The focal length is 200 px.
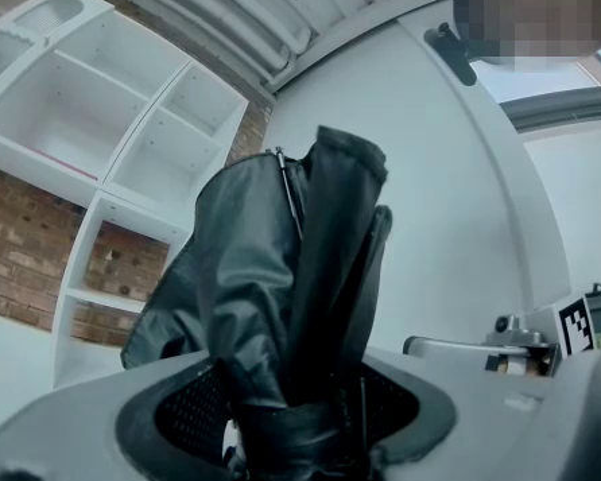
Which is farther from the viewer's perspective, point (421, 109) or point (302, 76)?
point (302, 76)

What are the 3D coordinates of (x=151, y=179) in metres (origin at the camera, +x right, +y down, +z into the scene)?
(-0.571, -0.246, 0.659)

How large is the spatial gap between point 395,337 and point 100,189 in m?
0.800

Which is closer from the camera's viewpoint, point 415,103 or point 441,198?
point 441,198

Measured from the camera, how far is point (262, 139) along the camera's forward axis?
1291mm

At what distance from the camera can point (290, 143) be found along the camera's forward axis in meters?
1.069

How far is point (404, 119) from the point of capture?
0.652 metres

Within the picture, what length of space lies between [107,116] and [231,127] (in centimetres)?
47.5

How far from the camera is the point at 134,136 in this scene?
0.429 m

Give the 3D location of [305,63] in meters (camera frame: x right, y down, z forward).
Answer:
(0.064, -1.301, 1.253)

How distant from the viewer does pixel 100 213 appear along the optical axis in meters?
0.421

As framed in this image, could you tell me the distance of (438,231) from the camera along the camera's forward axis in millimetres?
467

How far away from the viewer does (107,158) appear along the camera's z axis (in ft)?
1.695

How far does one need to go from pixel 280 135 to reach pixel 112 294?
3.895 ft

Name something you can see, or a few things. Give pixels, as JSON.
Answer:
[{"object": "umbrella", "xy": [276, 271]}]

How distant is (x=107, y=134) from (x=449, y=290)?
3.805 feet

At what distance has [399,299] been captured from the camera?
1.531 feet
